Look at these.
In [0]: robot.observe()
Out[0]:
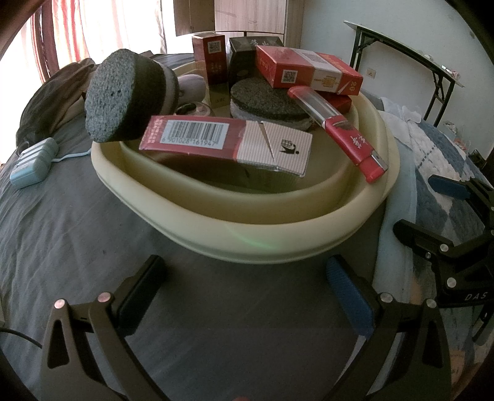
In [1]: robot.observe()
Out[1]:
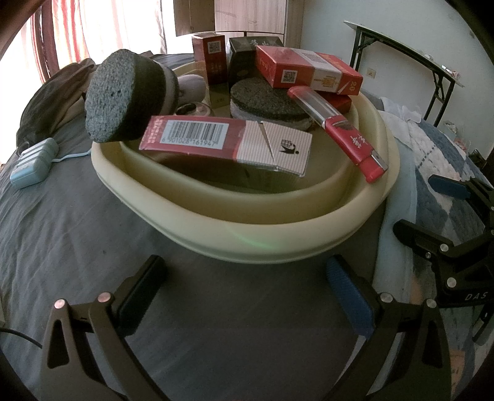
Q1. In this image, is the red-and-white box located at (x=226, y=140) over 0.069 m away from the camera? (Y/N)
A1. Y

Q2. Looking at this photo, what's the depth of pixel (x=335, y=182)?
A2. 0.103 m

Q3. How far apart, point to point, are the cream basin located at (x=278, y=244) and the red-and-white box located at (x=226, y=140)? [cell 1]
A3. 0.055 m

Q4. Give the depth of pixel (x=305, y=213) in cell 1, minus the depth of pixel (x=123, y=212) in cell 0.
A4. -0.047 m

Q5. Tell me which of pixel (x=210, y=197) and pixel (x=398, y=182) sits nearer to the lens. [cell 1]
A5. pixel (x=210, y=197)

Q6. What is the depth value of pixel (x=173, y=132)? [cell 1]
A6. 0.093 m

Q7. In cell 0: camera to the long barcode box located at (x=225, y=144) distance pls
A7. 0.088 m

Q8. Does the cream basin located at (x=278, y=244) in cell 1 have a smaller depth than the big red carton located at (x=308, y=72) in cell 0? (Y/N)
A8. Y

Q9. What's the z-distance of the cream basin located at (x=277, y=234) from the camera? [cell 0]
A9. 0.073 m

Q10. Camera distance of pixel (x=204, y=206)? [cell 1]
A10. 0.095 m

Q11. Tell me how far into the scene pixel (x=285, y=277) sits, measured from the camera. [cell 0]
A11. 0.123 m

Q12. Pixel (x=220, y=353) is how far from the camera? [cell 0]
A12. 0.093 m

